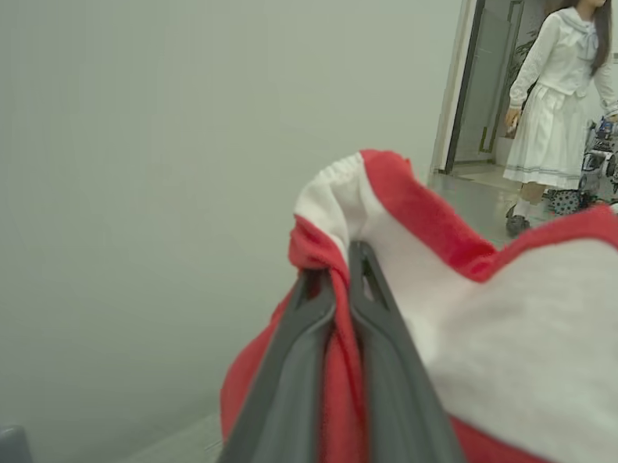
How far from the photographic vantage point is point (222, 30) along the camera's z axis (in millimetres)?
552

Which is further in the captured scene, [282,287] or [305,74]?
[282,287]

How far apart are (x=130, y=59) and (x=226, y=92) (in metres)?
0.14

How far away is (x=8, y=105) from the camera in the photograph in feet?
1.38

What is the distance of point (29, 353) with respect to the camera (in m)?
0.51

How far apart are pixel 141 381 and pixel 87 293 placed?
194 millimetres

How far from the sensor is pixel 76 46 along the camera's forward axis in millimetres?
445

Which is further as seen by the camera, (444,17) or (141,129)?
(444,17)

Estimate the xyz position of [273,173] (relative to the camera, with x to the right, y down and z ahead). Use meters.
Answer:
(-0.063, -0.104, 0.688)

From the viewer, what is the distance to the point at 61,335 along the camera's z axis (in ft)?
1.74

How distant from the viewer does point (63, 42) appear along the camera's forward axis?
436 mm

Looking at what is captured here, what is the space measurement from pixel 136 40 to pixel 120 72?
0.04 m

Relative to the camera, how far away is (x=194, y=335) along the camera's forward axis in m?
0.68

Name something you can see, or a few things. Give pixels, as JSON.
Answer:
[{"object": "garment", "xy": [533, 354]}]

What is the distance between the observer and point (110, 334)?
578 millimetres

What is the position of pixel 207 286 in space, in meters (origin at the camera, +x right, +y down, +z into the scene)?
(-0.174, 0.096, 0.667)

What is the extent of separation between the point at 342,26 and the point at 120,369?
69.8 centimetres

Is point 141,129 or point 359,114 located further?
point 359,114
